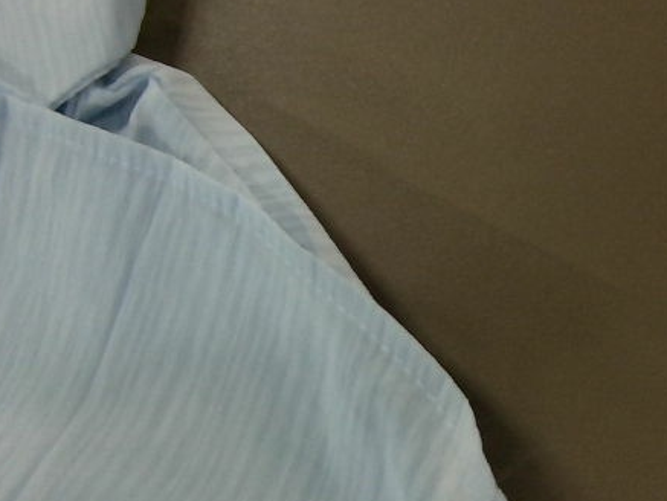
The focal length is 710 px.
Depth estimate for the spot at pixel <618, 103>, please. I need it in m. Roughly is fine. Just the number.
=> 0.18
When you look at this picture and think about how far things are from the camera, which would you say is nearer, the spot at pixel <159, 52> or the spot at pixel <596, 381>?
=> spot at pixel <596, 381>
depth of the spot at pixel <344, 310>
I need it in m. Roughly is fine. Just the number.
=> 0.18
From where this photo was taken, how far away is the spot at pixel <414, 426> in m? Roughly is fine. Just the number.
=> 0.17
